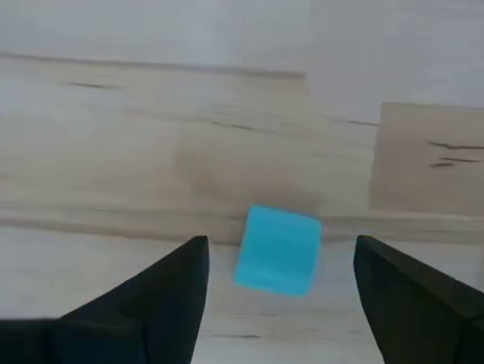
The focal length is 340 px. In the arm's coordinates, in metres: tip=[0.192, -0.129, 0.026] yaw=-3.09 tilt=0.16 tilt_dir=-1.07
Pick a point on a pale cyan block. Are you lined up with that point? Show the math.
Pale cyan block: at (276, 252)
Going straight down, the gripper lands at: (282, 220)
Gap right in the image ~ -0.002 m
Gap up in the image ~ -0.013 m
Image right, in the arm's axes = (cos(yaw), sin(yaw)) = (cos(-3.09), sin(-3.09)) = (-0.999, -0.052)
Image up, in the arm's axes = (-sin(yaw), cos(yaw)) = (0.052, -0.999)
Move = gap right * image right + gap up * image up = -0.002 * (-0.999, -0.052) + (-0.013) * (0.052, -0.999) = (0.001, 0.013) m
Target = tip + move = (0.192, -0.129) + (0.001, 0.013) = (0.193, -0.116) m
Length of the move = sqrt(0.001**2 + 0.013**2) = 0.013 m
Lined up (within 0.02 m)? 0.013 < 0.02, so yes
